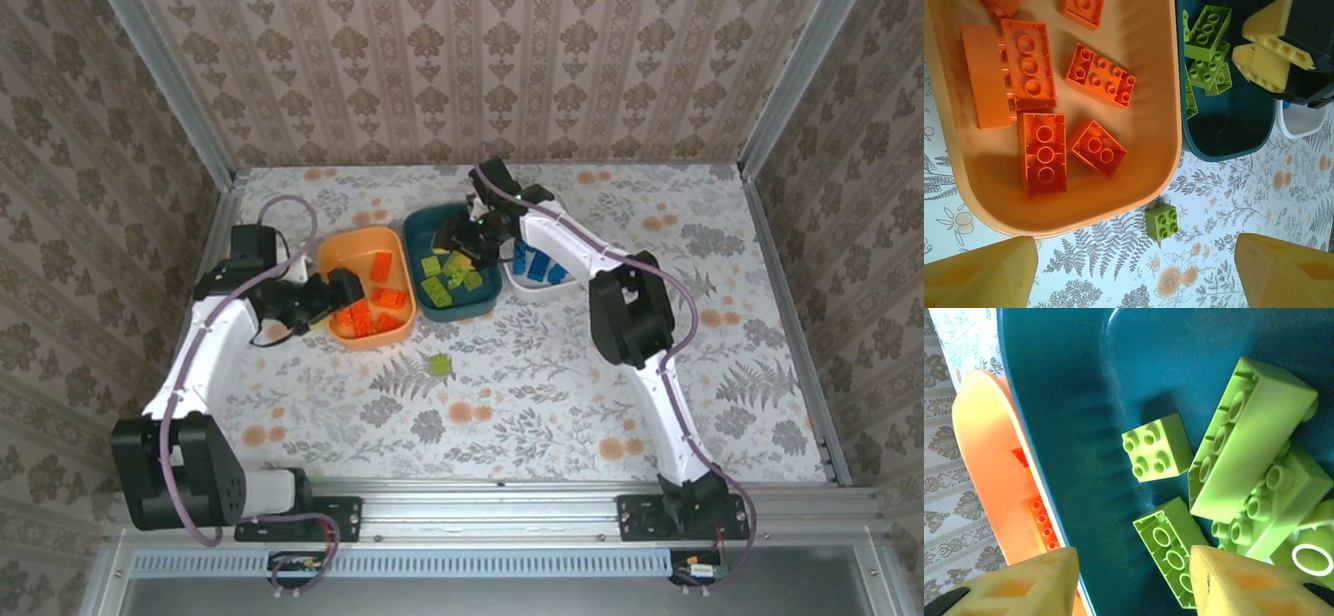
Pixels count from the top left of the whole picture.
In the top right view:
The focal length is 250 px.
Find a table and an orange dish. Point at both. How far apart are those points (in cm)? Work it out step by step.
Table: at (1231, 212), depth: about 38.8 cm
Orange dish: at (1148, 77), depth: about 22.6 cm
Difference in the image plane: about 21.3 cm
Depth difference = 38.8 - 22.6 = 16.2 cm
Distance = sqrt(difference in the image plane^2 + depth difference^2) = sqrt(21.3^2 + 16.2^2) = 26.8 cm
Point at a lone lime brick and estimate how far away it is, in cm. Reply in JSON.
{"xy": [1162, 222], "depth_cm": 27.8}
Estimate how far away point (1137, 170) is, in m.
0.235
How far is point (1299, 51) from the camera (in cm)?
18.5
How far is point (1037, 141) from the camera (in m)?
0.190
